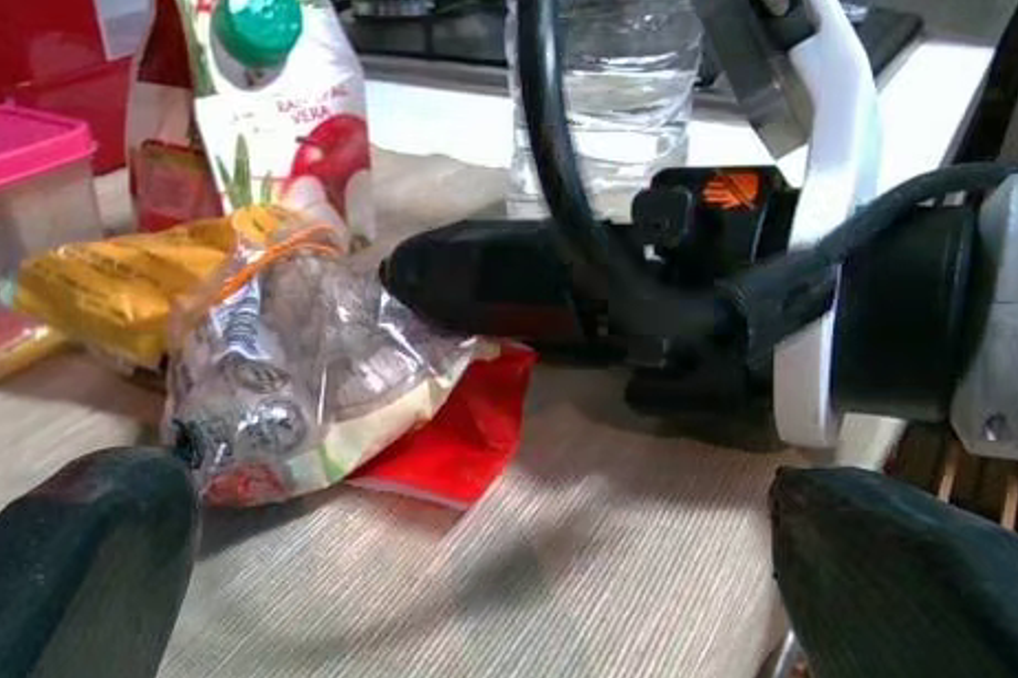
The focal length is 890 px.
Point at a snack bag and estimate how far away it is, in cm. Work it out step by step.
Position in the image: (247, 106)
Edges: (133, 84), (362, 84)
Apparent size = 362 − 133 = 229 px
True size ≈ 7.7 cm
Distance = focal length × true size ÷ apparent size = 890 × 7.7 ÷ 229 = 29.9 cm
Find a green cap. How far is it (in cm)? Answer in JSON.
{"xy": [256, 25], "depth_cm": 28.1}
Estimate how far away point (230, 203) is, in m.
0.29
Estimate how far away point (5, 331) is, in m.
0.26
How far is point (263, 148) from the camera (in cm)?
29.0
